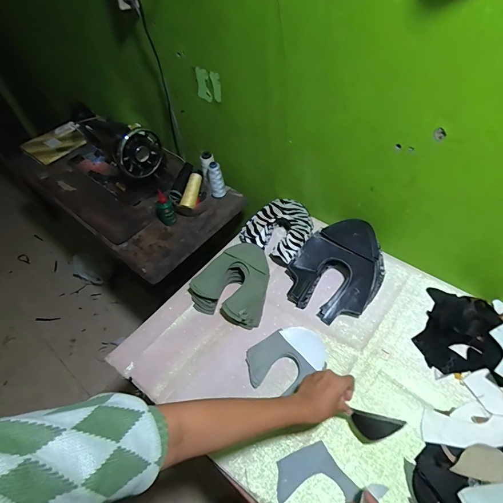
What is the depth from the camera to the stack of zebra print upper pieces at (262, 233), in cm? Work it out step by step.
Edges: (296, 201), (264, 250)
Actual size across the view ≈ 15.3 cm
Size in the image = √((296 − 264)² + (250 − 201)²) = 59 px
Focal length ≈ 330 px
Distance = focal length × actual size ÷ size in the image = 330 × 15.3 ÷ 59 = 85.6 cm
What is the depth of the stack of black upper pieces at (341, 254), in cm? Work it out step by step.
Edges: (330, 224), (329, 324)
Actual size across the view ≈ 23.0 cm
Size in the image = √((330 − 329)² + (324 − 224)²) = 100 px
Distance = focal length × actual size ÷ size in the image = 330 × 23.0 ÷ 100 = 75.9 cm
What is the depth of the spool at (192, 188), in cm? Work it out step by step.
Edges: (199, 174), (186, 208)
Actual size across the view ≈ 10.6 cm
Size in the image = √((199 − 186)² + (208 − 174)²) = 36 px
Distance = focal length × actual size ÷ size in the image = 330 × 10.6 ÷ 36 = 97.2 cm
